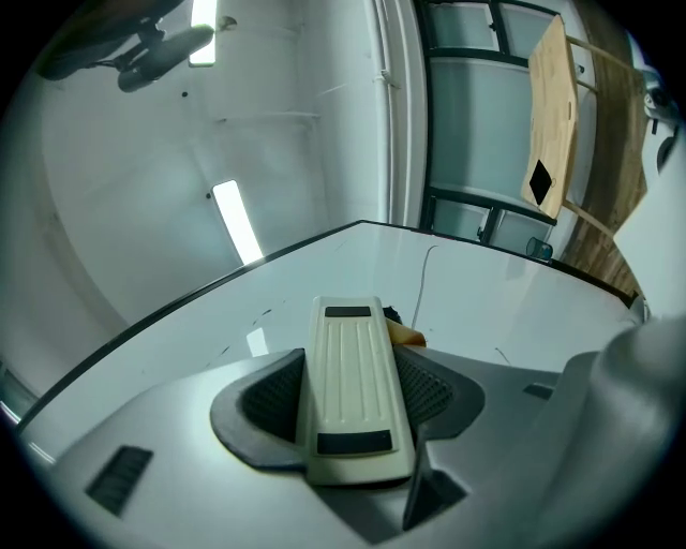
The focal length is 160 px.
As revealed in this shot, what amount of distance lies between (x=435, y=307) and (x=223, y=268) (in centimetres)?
210.0

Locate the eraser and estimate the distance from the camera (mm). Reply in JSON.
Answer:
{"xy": [346, 371], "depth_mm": 75}

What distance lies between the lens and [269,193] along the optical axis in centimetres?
180.8

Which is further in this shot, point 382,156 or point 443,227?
point 443,227

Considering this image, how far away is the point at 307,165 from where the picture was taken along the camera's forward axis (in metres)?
2.06

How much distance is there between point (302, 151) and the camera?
192.1cm

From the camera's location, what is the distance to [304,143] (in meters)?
1.88

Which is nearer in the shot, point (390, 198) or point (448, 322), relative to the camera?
point (448, 322)

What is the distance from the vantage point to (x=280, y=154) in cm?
170.7

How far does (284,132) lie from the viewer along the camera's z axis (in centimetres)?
160.6

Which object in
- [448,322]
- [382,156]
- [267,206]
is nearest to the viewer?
[448,322]

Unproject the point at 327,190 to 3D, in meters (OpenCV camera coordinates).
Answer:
(-0.259, -1.200, 2.238)

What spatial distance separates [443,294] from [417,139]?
2115 mm

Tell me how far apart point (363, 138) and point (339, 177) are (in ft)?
1.98

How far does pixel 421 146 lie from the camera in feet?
5.01

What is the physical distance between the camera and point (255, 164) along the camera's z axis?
1.53 m

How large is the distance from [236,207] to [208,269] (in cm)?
89.4

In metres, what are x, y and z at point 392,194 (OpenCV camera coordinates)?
(0.493, -0.794, 1.545)
